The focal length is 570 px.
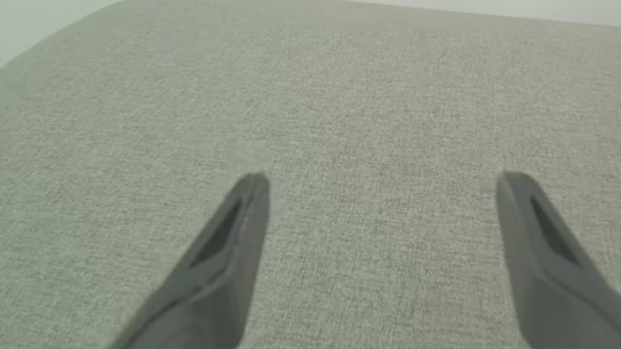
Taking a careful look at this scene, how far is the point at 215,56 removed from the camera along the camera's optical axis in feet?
1.31

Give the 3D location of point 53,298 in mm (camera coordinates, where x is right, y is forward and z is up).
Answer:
(-104, 240, -51)

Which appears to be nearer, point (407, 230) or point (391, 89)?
point (407, 230)

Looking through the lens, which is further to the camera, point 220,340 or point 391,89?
point 391,89

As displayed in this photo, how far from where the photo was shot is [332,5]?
493mm

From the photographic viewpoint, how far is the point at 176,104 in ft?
1.14

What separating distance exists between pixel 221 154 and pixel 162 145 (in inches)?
1.39

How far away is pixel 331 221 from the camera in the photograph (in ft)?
0.84

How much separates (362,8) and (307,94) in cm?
17.6

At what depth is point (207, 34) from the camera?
1.433 ft

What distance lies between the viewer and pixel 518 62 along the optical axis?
14.53 inches

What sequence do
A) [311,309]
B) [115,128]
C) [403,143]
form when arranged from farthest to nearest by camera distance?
1. [115,128]
2. [403,143]
3. [311,309]

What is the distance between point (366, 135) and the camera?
0.30m

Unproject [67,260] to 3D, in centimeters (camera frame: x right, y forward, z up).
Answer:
(-10.4, 25.5, -3.7)

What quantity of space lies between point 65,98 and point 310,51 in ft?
0.53

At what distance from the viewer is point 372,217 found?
0.26 metres

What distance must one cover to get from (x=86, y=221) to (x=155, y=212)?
0.03 meters

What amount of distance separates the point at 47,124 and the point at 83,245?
11.6 cm

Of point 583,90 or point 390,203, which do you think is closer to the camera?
point 390,203

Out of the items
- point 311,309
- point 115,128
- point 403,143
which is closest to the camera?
point 311,309

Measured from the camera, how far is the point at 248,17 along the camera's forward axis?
18.36 inches

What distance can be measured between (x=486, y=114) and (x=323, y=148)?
3.80 inches

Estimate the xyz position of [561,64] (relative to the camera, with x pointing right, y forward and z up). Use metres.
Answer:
(0.171, 0.368, 0.076)
